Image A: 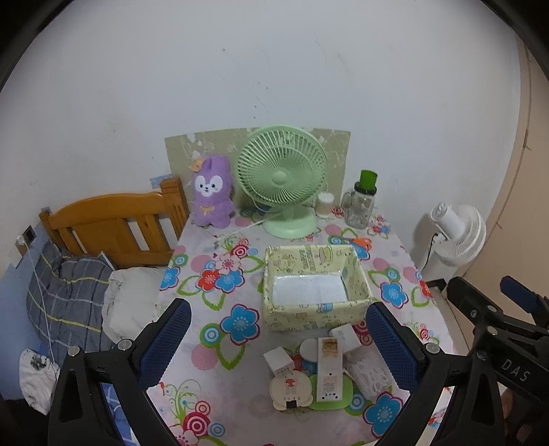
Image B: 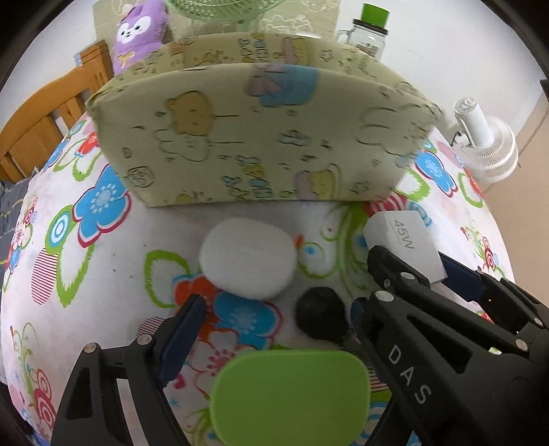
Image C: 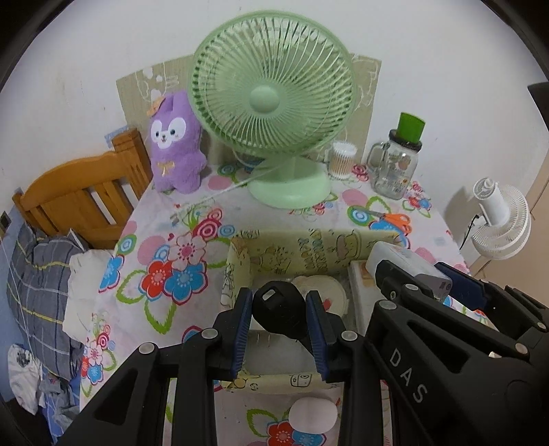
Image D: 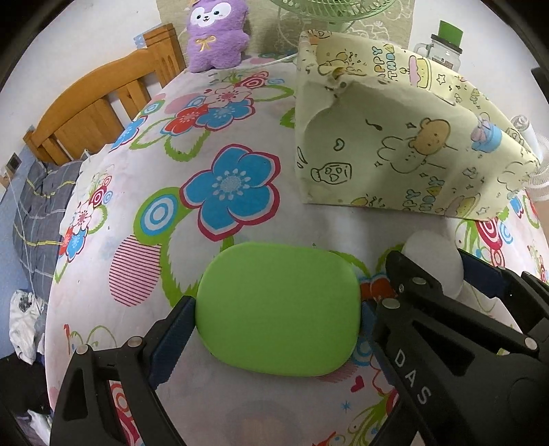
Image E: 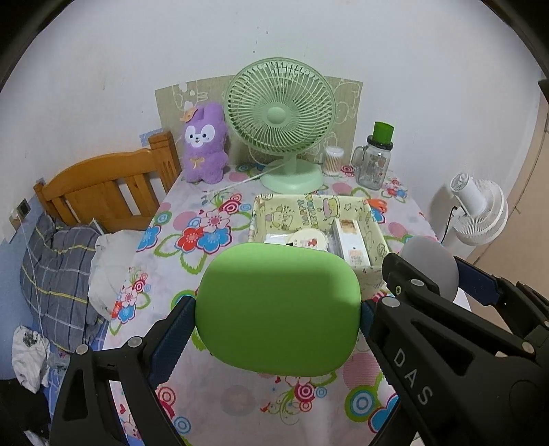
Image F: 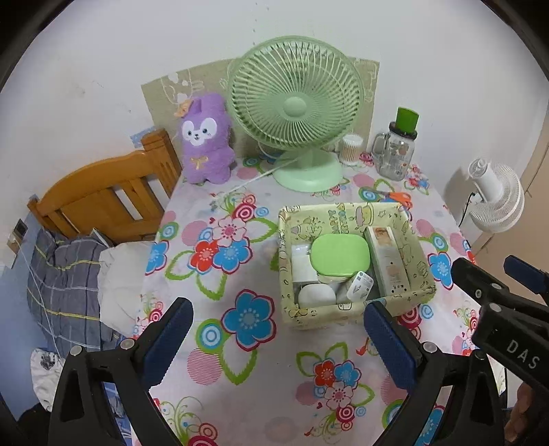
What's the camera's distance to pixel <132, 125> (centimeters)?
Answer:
41.7 cm.
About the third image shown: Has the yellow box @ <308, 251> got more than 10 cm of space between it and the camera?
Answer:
Yes.
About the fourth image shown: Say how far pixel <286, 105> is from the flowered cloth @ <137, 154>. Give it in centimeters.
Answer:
18.8 cm.
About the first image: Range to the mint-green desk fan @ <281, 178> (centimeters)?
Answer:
44.7 cm.
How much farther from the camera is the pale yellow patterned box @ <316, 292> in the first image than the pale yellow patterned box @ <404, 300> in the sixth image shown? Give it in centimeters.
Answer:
25.7 cm.
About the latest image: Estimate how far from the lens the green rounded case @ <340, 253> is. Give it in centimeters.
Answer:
30.6 cm.
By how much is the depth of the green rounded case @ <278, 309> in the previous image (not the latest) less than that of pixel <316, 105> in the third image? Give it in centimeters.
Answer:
9.8 cm.
